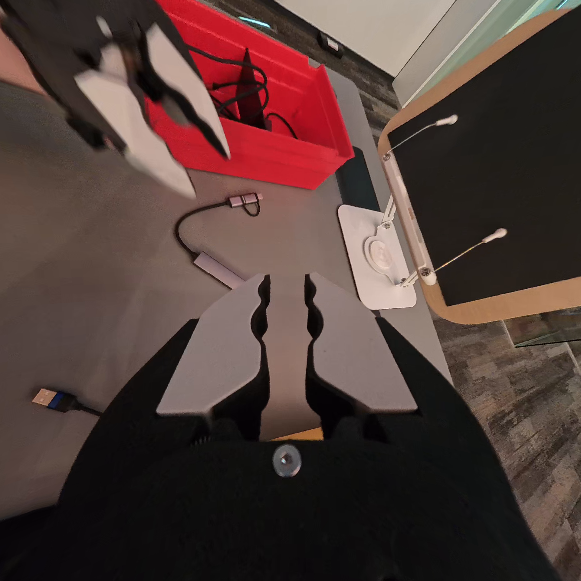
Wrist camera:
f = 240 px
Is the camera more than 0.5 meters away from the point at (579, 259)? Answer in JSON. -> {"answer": false}
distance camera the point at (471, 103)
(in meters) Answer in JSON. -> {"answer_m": 0.324}
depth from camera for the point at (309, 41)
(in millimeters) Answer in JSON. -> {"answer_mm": 2276}
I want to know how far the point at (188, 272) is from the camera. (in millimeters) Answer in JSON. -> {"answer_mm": 319}
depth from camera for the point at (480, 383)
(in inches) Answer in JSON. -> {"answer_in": 68.6}
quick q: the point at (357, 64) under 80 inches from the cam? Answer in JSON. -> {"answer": false}
